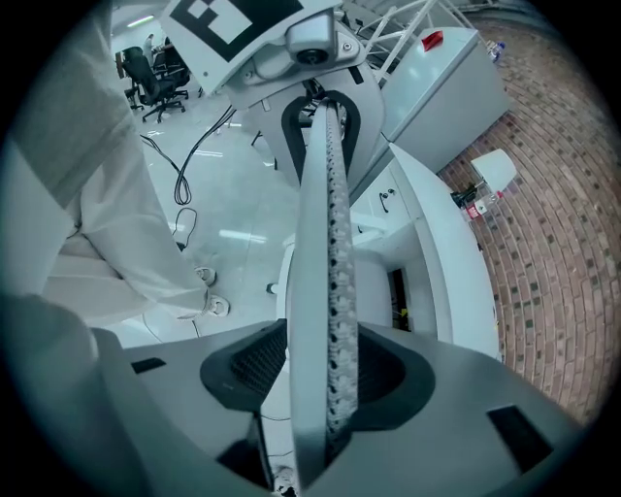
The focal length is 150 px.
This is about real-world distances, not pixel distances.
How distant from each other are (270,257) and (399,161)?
0.832 metres

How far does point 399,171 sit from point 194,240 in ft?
3.828

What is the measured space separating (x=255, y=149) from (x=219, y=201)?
0.717m

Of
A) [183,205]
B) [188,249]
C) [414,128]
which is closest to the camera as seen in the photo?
[414,128]

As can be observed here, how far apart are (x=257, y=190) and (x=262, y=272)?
25.27 inches

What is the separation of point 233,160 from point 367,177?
114.6 cm

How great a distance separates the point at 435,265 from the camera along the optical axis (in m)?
0.331

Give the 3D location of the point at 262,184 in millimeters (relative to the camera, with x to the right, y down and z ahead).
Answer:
(-414, -520, 1088)

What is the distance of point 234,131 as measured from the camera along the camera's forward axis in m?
1.257

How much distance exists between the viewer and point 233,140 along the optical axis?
1198mm

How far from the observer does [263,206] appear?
3.331 ft

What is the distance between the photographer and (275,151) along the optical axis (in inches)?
4.71

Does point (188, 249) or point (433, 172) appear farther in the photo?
point (433, 172)

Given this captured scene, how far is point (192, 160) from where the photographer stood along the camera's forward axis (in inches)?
37.92

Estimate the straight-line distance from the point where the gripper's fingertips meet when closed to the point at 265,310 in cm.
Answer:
77.5

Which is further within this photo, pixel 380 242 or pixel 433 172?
pixel 433 172

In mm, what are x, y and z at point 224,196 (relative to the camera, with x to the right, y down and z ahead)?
(-655, -388, 944)

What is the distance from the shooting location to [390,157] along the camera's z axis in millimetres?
792

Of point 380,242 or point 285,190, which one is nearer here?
point 380,242

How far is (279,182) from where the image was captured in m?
1.154

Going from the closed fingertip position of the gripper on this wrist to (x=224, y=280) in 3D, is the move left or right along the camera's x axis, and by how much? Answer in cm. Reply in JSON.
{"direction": "left", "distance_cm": 50.5}

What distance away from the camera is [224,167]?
1.041 meters

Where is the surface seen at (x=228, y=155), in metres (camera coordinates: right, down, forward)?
(-0.786, -0.863, 1.101)

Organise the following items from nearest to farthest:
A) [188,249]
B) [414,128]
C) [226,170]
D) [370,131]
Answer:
[370,131], [414,128], [188,249], [226,170]

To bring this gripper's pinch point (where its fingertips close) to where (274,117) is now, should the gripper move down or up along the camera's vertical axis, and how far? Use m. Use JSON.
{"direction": "up", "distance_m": 0.160}

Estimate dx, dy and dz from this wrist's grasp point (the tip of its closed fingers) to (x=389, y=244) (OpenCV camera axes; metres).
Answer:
(0.350, -0.076, 0.511)

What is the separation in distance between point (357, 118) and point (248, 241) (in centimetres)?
92.0
